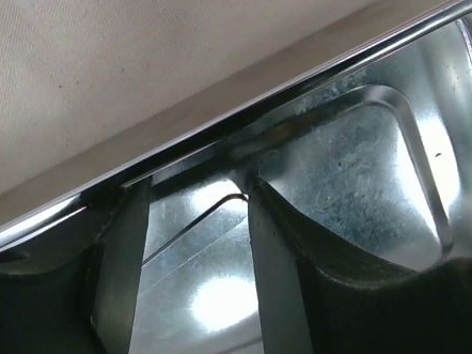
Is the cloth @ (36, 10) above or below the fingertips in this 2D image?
above
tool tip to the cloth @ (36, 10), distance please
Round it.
8cm
